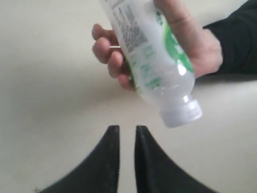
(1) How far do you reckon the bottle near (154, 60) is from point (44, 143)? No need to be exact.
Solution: Approximately 23 cm.
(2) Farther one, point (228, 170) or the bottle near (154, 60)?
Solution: Point (228, 170).
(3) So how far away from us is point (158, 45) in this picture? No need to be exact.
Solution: Approximately 16 cm.
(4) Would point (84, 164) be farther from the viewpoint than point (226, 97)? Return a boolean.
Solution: False
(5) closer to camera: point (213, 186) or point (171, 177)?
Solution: Point (171, 177).
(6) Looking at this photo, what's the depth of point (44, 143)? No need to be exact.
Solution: Approximately 30 cm.
